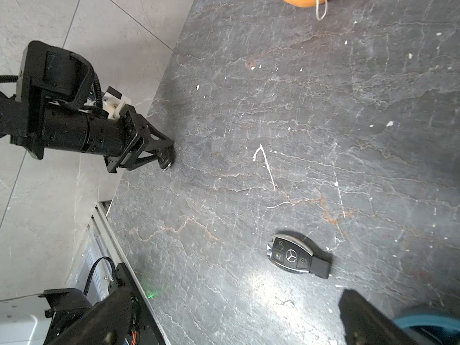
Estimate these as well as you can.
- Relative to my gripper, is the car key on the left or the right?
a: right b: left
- a
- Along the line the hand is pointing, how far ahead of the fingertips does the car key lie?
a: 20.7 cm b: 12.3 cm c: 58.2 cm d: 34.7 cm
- b
